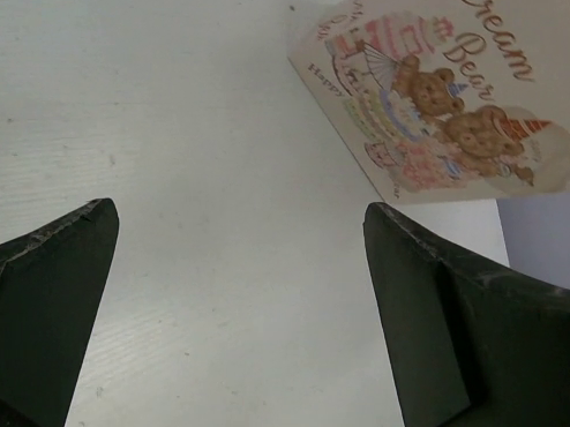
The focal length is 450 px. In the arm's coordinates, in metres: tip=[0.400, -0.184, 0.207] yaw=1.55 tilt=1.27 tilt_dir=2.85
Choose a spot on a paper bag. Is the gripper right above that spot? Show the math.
Paper bag: pixel (472, 77)
Where the gripper would land: (56, 246)
Gap right in the picture ≈ 0.242 m
Gap up in the picture ≈ 0.133 m
Picture right, in the arm's axes = (cos(yaw), sin(yaw)) = (cos(1.55), sin(1.55)) = (0.021, 1.000)
Picture up, in the arm's axes = (-sin(yaw), cos(yaw)) = (-1.000, 0.021)
Move = gap right · picture right + gap up · picture up = 0.242 · (0.021, 1.000) + 0.133 · (-1.000, 0.021) = (-0.128, 0.245) m
New position = tip + move = (0.400, -0.184) + (-0.128, 0.245) = (0.272, 0.061) m
Length of the move = √((-0.128)² + 0.245²) = 0.276 m
Lined up (within 0.02 m)? 0.276 ≥ 0.02, so no
